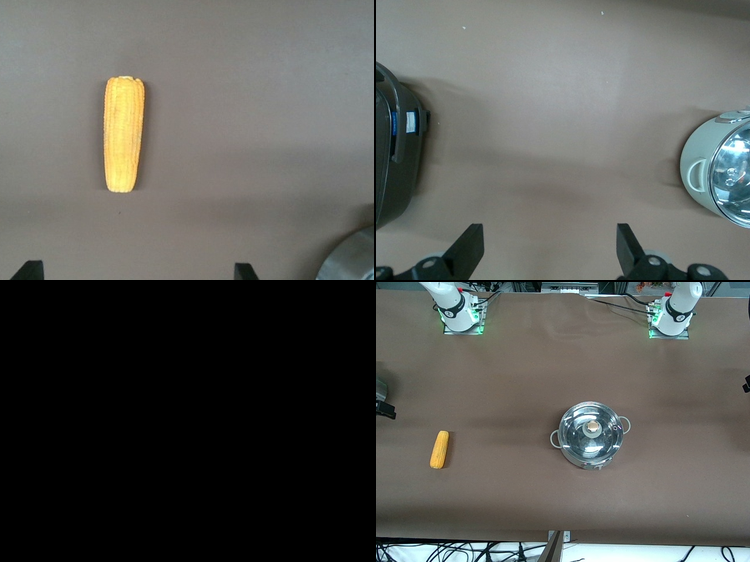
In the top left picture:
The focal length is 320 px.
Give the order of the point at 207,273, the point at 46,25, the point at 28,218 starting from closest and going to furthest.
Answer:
1. the point at 46,25
2. the point at 28,218
3. the point at 207,273

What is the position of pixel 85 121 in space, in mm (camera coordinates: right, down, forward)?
(-143, -26, 448)

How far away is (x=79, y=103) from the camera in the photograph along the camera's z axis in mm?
444

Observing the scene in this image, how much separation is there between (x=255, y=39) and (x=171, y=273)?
365 millimetres

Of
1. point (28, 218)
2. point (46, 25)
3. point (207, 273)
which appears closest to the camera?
point (46, 25)

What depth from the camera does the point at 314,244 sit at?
0.51 m

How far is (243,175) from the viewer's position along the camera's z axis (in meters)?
0.48

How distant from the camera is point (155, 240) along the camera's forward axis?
481 millimetres

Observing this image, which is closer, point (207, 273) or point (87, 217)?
point (87, 217)

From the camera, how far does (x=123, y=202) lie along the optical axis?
46.9cm

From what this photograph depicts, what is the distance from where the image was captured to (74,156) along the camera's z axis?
45.3cm

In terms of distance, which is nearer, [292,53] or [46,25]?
[46,25]

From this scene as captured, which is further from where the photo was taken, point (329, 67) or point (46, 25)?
point (329, 67)

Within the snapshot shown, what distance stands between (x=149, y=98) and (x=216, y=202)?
0.596ft

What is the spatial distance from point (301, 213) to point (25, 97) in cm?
43.6

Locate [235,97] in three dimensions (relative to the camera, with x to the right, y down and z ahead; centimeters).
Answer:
(6.8, -6.0, 46.4)

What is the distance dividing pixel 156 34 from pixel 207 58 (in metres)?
0.08

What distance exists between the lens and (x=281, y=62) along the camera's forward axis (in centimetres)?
46.3

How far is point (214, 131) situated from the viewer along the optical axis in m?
0.47

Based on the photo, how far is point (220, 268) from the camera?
49.7cm

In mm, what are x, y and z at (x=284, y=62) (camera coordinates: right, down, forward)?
(134, -107, 464)

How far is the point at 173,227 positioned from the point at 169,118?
6.50 inches

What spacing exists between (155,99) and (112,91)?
0.228ft
